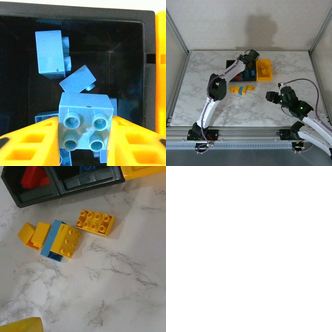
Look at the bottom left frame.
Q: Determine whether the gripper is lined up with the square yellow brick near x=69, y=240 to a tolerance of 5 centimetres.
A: nope
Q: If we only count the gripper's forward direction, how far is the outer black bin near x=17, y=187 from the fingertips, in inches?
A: 13.7 inches
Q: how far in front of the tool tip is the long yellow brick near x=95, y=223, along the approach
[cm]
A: 22.6 centimetres
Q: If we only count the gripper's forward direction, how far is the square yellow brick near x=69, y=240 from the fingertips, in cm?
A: 22.6 centimetres
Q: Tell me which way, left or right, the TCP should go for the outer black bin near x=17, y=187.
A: left
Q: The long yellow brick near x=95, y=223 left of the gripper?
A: yep
